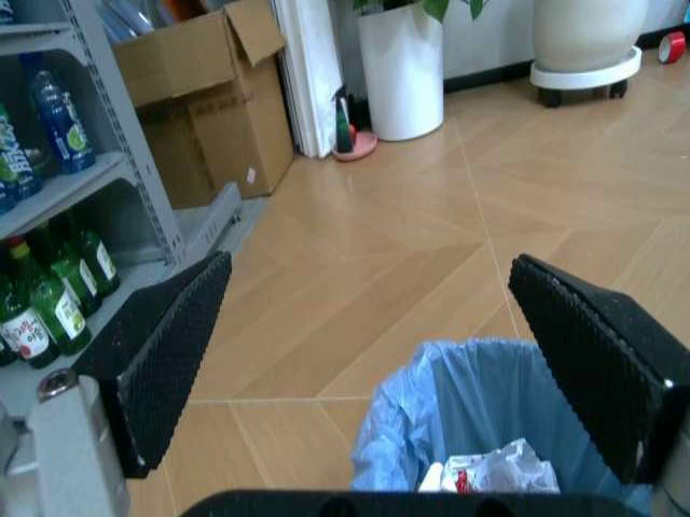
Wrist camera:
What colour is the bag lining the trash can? The bag lining the trash can is blue.
Measure the straight-line distance from the bin near column 486, row 421 to the spot at column 372, row 295. [inches] A rough figure will do. Tell me briefly. roughly 20 in
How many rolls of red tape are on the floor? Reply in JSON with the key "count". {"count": 1}
I need to know which is nearer the camera, the spot at column 370, row 299 or the bin near column 486, row 421. Tell me briefly. That's the bin near column 486, row 421.
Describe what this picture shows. A gripper with two black fingers is held above a lined trash can on a wood-patterned floor, with shelves of bottles and a cardboard box to the left and plant pots at the back.
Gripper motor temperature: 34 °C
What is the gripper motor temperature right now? It is 34 °C.
